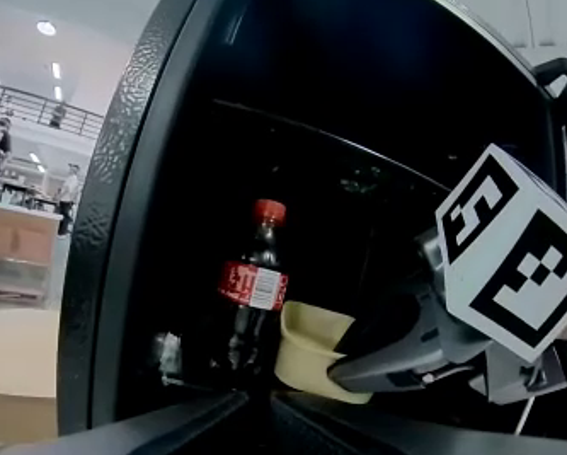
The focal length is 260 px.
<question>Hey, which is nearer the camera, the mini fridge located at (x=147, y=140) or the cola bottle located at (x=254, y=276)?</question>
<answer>The mini fridge.</answer>
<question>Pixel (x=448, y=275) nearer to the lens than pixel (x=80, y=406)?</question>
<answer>Nope.</answer>
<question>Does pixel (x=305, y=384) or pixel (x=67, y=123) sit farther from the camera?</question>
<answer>Pixel (x=67, y=123).</answer>
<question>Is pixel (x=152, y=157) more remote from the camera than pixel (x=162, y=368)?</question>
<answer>Nope.</answer>
